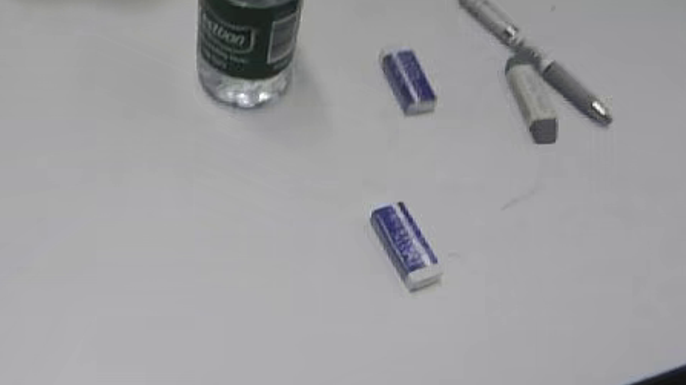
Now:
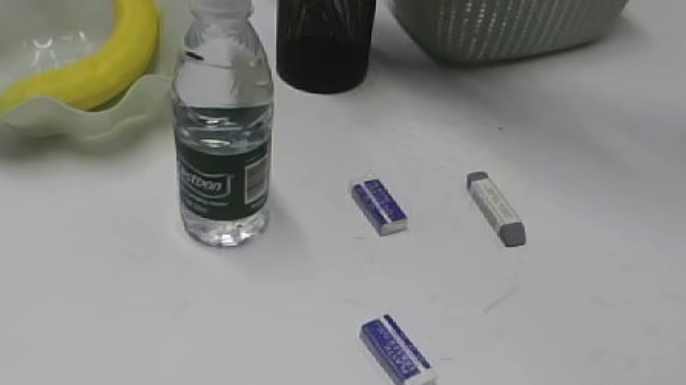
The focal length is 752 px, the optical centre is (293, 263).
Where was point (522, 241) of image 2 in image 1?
[553, 139]
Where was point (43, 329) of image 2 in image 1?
[43, 171]
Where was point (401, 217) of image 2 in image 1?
[430, 97]
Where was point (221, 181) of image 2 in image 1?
[245, 35]
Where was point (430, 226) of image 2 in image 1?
[459, 110]
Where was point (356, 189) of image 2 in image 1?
[387, 60]
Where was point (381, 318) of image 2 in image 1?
[394, 205]
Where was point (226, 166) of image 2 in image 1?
[252, 19]
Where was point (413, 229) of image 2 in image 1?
[441, 112]
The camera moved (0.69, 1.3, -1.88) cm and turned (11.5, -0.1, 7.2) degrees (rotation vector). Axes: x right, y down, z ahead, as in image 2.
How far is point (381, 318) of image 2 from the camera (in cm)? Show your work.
Match in image 1: (394, 205)
Lens distortion: small
Without the rotation = (394, 205) rotated by (-11.5, 0.1, -7.2) degrees = (397, 344)
Parallax in y = 344 − 318 = 26 px
Pixels from centre = 344 − 263 = 81 px
Depth = (focal length × move down − pixels from centre × move ahead) / parallax = (752 × 1.3 − 81 × (-1.88)) / 26 = (977.6 − (-152.28)) / 26 = 1129.88 / 26 = 43.5 cm
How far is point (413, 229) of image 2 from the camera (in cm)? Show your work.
Match in image 1: (441, 112)
Lens distortion: small
Without the rotation = (441, 112) rotated by (-11.5, 0.1, -7.2) degrees = (429, 248)
Parallax in y = 248 − 229 = 19 px
Pixels from centre = 248 − 263 = -15 px
Depth = (focal length × move down − pixels from centre × move ahead) / parallax = (752 × 1.3 − (-15) × (-1.88)) / 19 = (977.6 − 28.2) / 19 = 949.4 / 19 = 50.0 cm
